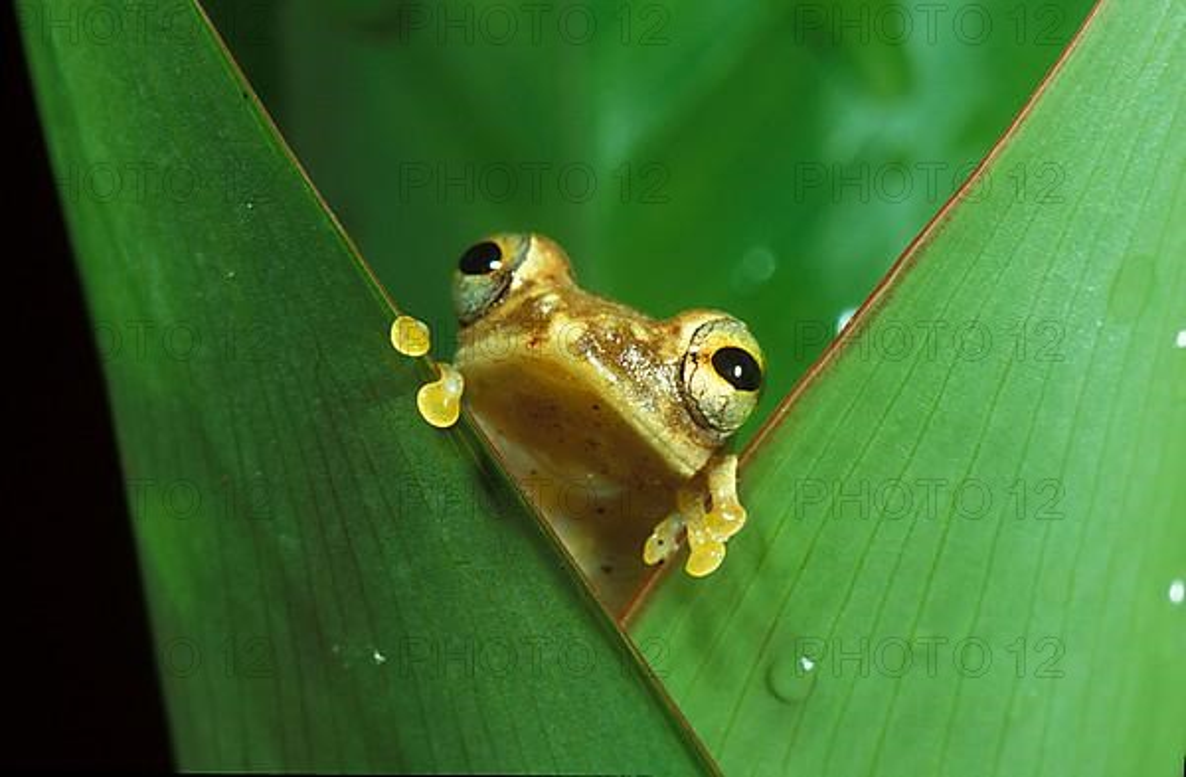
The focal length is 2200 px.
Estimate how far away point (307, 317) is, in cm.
5.6
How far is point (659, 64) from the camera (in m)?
0.10
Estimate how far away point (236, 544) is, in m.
0.06
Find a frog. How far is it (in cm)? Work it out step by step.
Position in the image: (601, 412)
Endpoints: (463, 254), (724, 554)
Span in the image = sqrt((724 - 463)^2 + (554 - 254)^2) = 398 px
Actual span: about 1.5 cm
Distance = focal length * actual span / span in the image = 2200 * 1.5 / 398 = 8.3 cm
